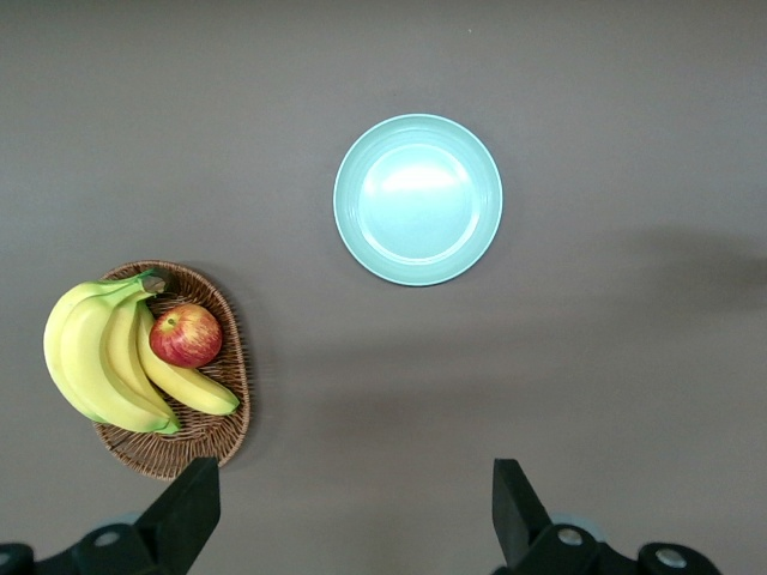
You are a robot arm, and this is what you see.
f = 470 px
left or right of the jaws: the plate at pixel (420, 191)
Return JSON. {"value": "right"}
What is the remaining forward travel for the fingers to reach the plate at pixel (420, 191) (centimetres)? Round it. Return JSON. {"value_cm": 41}
